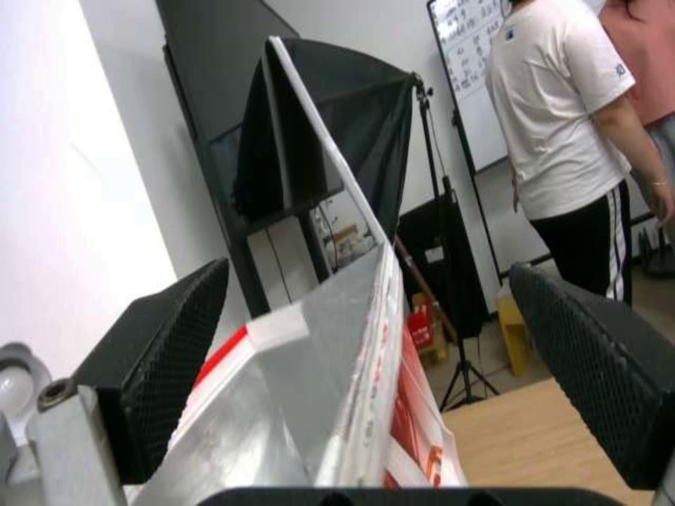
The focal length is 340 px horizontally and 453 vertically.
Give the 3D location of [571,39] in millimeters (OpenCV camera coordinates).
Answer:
(760, -532, 1107)

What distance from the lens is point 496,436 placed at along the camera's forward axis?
0.563 meters

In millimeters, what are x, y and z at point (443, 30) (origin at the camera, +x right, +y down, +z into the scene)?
(650, -1051, 2117)

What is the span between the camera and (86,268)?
2.763 ft

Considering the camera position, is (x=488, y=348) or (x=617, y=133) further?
(x=488, y=348)

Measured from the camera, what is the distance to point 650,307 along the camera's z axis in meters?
1.922

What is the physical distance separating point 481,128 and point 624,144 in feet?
3.500

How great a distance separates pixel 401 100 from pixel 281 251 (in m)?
0.584

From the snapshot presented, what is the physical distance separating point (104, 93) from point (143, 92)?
100mm

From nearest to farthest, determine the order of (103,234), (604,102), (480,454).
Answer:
(480,454)
(103,234)
(604,102)

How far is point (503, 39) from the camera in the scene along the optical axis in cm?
132.5

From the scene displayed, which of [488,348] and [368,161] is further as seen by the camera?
[488,348]

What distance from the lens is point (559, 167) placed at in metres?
1.262

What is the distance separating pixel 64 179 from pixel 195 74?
399 mm

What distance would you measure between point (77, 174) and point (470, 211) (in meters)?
2.318

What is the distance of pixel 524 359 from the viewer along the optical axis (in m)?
2.046

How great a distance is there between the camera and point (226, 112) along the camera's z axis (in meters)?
0.804

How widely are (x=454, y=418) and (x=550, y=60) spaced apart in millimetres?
1026

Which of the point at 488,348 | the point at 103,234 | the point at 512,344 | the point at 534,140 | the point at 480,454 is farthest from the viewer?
the point at 488,348

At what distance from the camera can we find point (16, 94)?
31.56 inches

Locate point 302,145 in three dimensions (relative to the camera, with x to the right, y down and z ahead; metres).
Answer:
(-0.127, -0.287, 1.191)

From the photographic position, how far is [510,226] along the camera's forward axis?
8.178 ft

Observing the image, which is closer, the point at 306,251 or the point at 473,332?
the point at 306,251
